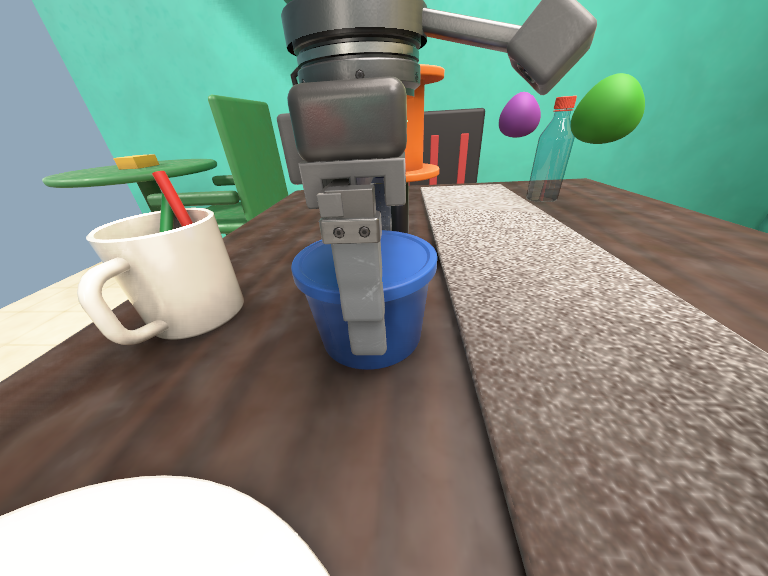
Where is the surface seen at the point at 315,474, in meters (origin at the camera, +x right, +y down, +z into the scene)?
(-0.036, 0.098, 0.143)

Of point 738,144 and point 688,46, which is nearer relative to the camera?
point 688,46

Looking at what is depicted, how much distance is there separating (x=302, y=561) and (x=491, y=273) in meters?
0.27

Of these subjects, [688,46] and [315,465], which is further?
[688,46]

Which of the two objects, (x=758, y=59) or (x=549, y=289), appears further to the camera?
(x=758, y=59)

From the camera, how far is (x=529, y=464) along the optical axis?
0.13 m

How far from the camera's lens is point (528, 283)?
270mm

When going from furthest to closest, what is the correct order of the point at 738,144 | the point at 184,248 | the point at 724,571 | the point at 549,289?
the point at 738,144 > the point at 549,289 > the point at 184,248 > the point at 724,571

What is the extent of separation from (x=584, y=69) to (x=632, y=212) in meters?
2.01

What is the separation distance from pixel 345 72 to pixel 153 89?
110.16 inches

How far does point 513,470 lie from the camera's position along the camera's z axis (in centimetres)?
12.9

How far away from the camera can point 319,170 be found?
0.385 feet

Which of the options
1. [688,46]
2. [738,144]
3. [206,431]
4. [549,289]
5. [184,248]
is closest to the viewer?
[206,431]

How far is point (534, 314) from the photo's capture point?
22.8cm

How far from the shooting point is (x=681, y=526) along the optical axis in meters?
0.11

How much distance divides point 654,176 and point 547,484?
2.93m

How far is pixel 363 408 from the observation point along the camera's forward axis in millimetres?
174

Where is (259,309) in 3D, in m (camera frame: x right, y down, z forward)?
(-0.128, 0.022, 0.276)

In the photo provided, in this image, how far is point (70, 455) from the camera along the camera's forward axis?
15.8 cm

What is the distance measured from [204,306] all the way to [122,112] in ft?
9.46

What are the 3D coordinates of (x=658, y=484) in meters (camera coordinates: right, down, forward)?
(0.123, 0.088, 0.121)

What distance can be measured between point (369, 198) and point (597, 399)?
0.567 feet

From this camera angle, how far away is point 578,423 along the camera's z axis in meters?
0.15
